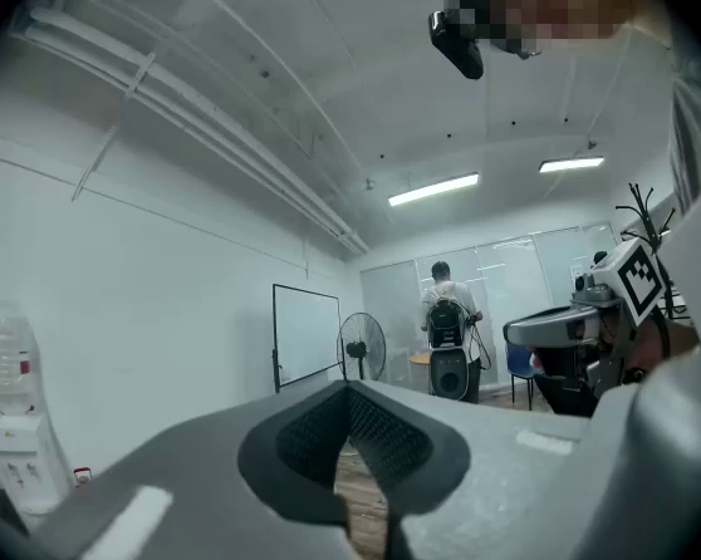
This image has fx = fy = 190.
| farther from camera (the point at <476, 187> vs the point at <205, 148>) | point at <476, 187> |
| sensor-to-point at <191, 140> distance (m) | 1.22 |
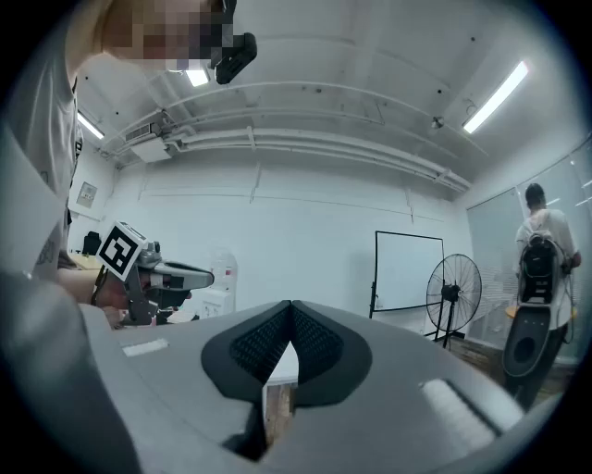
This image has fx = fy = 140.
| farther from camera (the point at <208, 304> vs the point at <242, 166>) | point at <242, 166> |
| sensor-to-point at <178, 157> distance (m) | 2.11 |
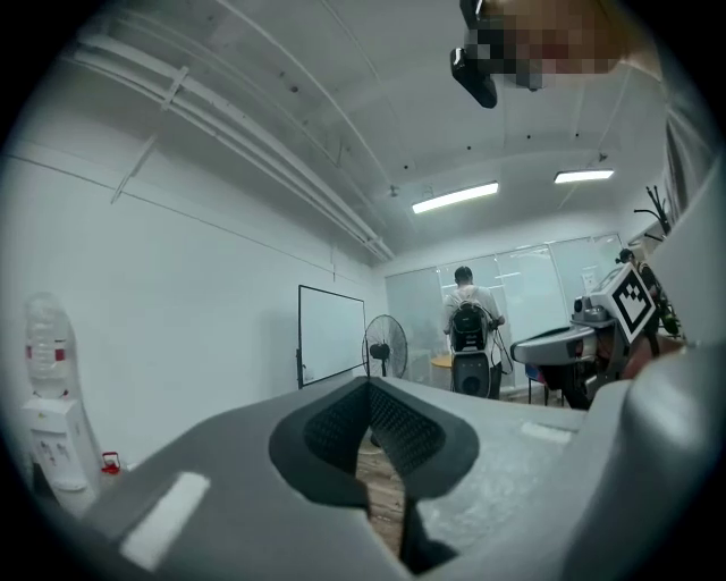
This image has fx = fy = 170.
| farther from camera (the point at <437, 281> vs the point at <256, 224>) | point at <437, 281> |
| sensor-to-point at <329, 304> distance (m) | 1.78 |
